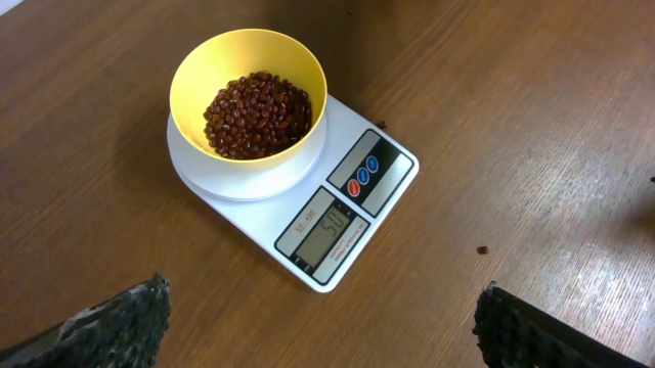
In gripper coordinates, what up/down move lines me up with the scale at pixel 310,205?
7.2 cm down.
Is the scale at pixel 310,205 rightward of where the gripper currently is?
No
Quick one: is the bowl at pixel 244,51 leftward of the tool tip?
Yes
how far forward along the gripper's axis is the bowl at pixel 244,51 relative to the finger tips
Approx. 23.8 cm.
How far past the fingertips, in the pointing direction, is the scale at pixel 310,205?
About 18.2 cm.
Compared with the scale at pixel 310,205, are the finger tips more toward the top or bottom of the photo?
Bottom.
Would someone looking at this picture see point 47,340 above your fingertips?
No.
